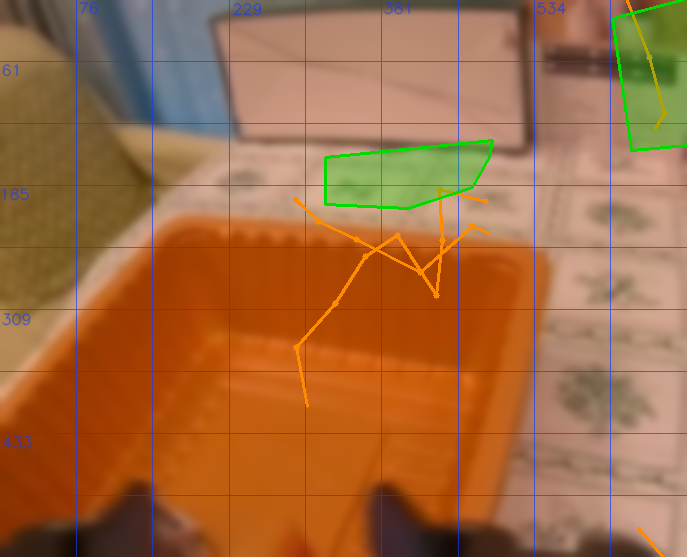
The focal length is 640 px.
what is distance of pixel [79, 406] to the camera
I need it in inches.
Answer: About 11 inches
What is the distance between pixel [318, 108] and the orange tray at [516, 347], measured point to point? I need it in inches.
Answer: About 15 inches
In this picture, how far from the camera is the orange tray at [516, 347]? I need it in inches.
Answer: About 10 inches
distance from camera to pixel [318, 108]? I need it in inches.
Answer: About 22 inches
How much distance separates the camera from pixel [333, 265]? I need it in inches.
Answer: About 13 inches
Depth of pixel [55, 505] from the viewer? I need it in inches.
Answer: About 10 inches
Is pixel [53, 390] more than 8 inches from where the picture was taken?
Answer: Yes
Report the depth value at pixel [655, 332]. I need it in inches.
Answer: About 13 inches
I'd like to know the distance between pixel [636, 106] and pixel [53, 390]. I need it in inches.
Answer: About 18 inches
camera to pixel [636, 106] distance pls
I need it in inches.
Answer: About 19 inches
